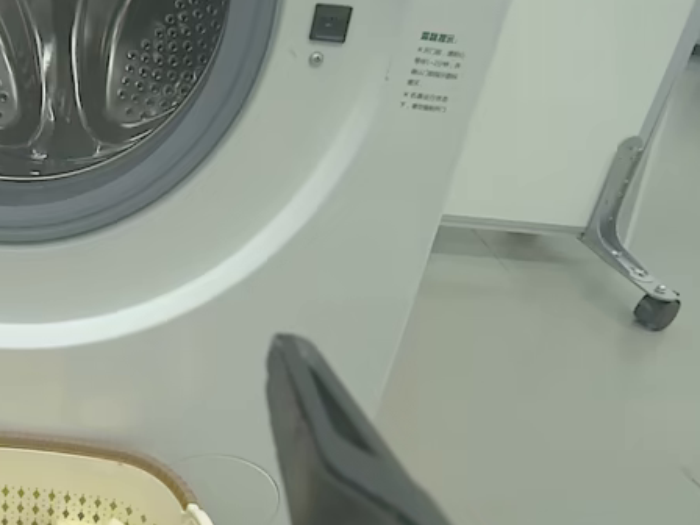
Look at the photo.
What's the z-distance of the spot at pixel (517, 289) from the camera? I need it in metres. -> 1.333m
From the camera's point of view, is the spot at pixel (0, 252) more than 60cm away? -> no
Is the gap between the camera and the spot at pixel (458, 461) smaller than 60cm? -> no
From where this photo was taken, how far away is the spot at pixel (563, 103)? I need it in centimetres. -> 130.7cm
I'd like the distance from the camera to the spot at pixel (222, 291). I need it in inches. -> 21.1in
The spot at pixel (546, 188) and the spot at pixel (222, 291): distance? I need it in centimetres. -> 93.7cm
